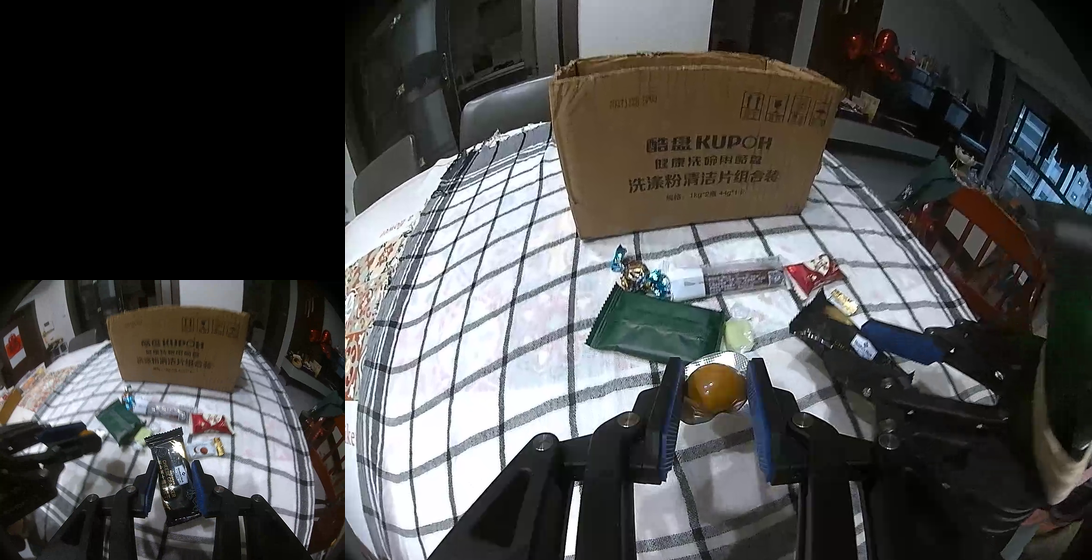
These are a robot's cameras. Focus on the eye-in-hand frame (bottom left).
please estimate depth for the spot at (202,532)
The camera is 0.108 m from the spot at (202,532).
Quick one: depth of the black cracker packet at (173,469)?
About 0.120 m.
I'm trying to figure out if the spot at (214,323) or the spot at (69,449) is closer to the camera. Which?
It looks like the spot at (69,449) is nearer.
